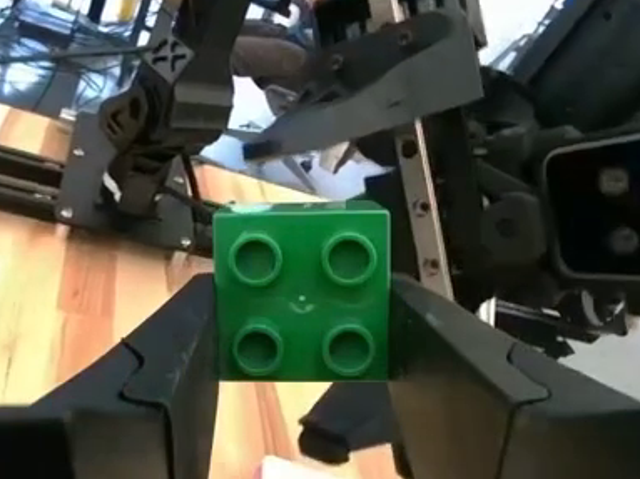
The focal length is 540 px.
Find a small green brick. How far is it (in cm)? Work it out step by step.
Location: (301, 302)
Opposite edges: (301, 204), (301, 379)
Span in the image = 379 - 204 = 175 px
True span ≈ 3.2 cm
Depth = focal length · true span / span in the image = 540 · 3.2 / 175 = 9.9 cm
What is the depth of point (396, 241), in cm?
19.3
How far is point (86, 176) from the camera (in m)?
0.509
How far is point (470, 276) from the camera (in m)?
0.181
